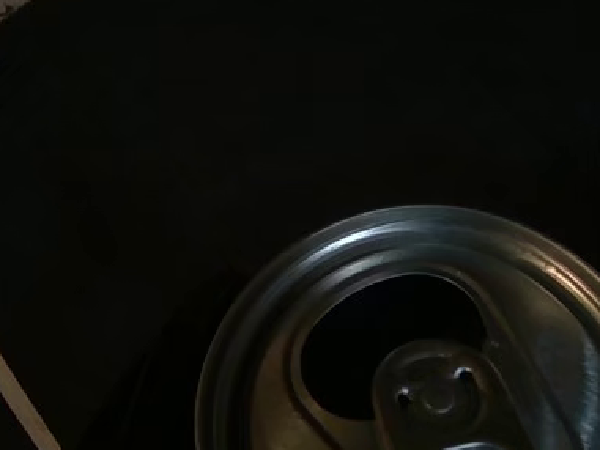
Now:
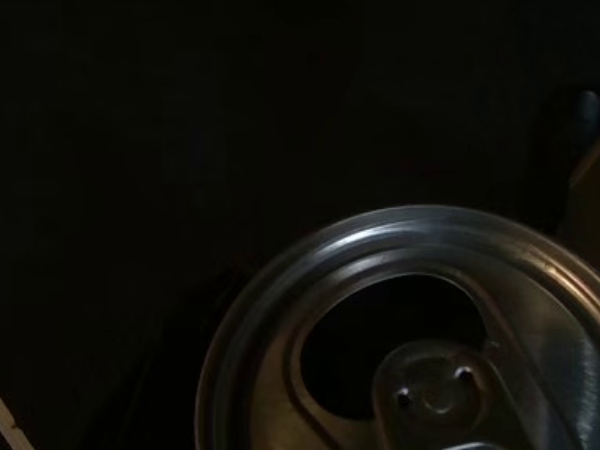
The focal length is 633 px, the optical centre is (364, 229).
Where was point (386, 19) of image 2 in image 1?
[452, 40]
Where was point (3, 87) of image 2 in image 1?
[58, 111]
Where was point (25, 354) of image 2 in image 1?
[70, 385]
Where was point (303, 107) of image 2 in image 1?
[365, 130]
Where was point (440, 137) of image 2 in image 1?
[507, 160]
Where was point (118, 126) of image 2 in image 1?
[174, 150]
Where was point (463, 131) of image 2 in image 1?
[531, 153]
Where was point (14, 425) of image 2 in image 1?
out of view
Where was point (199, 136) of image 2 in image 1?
[256, 159]
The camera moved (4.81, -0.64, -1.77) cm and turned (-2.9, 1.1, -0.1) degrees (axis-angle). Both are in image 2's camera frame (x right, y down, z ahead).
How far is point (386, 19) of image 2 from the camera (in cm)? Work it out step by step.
In image 1: (452, 40)
Lens distortion: small
With the camera's turn undone = (452, 40) rotated by (2.9, -1.1, 0.1) degrees = (441, 5)
Parallax in x = 441 - 386 = 55 px
Pixels from centre = 441 - 364 = 77 px
Depth = (focal length × move right - pixels from centre × move ahead) / parallax = (633 × 4.81 - 77 × (-1.77)) / 55 = (3044.73 - (-136.29)) / 55 = 3181.02 / 55 = 57.8 cm
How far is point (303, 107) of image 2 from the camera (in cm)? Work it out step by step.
In image 1: (365, 130)
Lens distortion: small
With the camera's turn undone = (365, 130) rotated by (2.9, -1.1, 0.1) degrees = (353, 97)
Parallax in x = 353 - 303 = 50 px
Pixels from centre = 353 - 364 = -11 px
Depth = (focal length × move right - pixels from centre × move ahead) / parallax = (633 × 4.81 - (-11) × (-1.77)) / 50 = (3044.73 - 19.47) / 50 = 3025.26 / 50 = 60.5 cm
